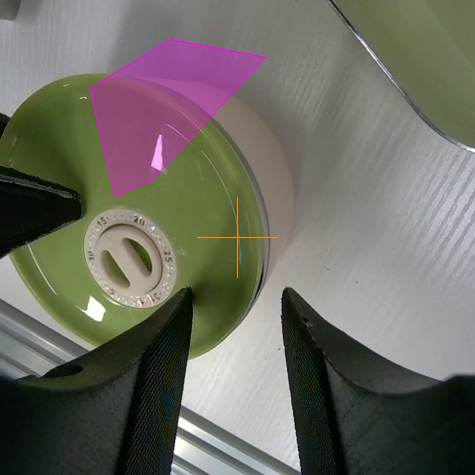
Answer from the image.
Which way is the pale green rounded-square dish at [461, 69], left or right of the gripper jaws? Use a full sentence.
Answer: Horizontally, the pale green rounded-square dish at [461, 69] is offset from the gripper to the right.
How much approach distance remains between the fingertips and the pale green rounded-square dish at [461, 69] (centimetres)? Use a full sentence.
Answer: The approach-axis offset between the TCP and the pale green rounded-square dish at [461, 69] is 6.5cm.
